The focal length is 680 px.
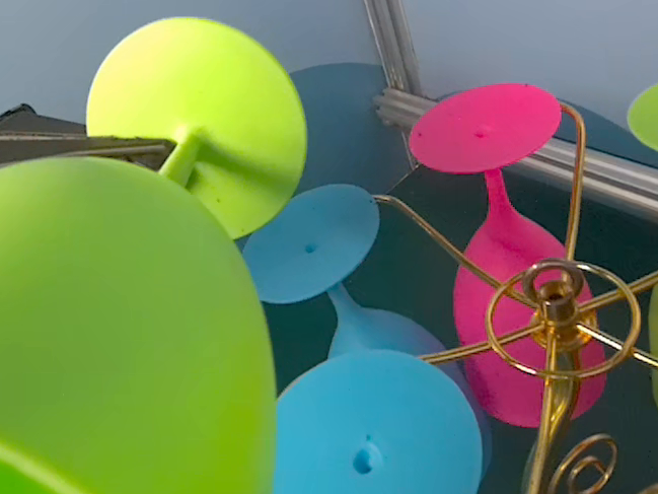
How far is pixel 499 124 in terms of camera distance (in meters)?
0.350

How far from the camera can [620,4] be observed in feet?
2.041

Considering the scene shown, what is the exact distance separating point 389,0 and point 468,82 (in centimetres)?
14.0

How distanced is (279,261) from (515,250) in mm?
133

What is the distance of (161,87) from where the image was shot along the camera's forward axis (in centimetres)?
22.2

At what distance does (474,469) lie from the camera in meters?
0.215

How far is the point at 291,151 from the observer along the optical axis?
0.223m

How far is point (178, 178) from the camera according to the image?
217 millimetres

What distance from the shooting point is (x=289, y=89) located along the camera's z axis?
0.214 meters

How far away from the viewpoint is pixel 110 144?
0.727 feet

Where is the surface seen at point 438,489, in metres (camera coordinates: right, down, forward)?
(0.032, 0.065, 0.216)

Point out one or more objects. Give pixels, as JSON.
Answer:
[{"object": "wine glass rack", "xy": [555, 322]}]

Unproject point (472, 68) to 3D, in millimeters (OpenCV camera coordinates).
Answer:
(173, -208, 827)
